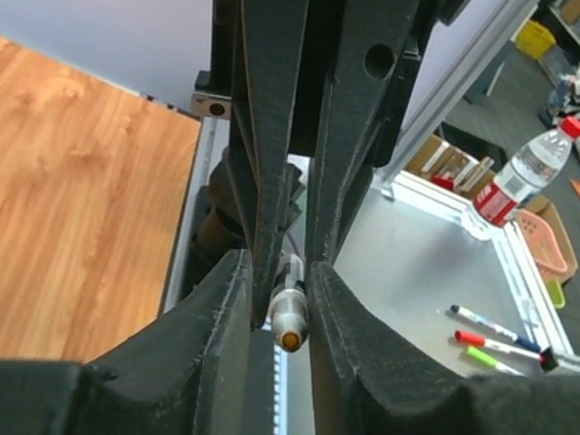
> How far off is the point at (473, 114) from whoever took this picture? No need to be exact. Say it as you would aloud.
three hundred sixty-six centimetres
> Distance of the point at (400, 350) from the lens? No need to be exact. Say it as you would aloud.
nine centimetres
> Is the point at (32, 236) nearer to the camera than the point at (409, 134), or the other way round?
the point at (32, 236)
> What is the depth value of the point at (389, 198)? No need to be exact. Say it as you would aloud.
ninety-one centimetres
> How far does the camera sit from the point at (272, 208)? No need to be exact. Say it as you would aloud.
seventeen centimetres
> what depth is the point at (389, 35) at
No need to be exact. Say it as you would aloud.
sixteen centimetres
